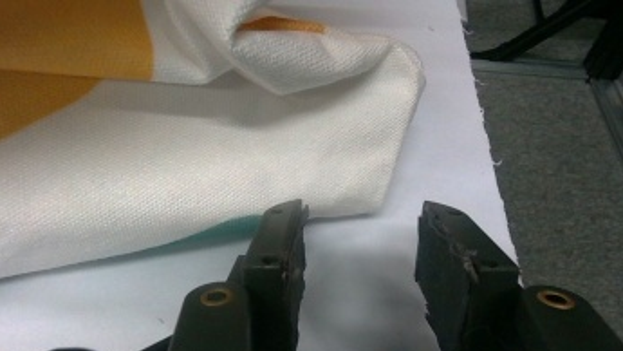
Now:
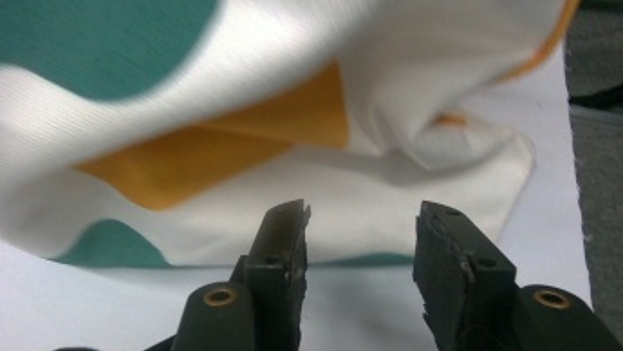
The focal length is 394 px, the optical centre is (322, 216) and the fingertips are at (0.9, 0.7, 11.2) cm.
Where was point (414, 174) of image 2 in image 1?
[273, 110]
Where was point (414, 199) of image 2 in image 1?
[276, 142]
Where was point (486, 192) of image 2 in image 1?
[368, 121]
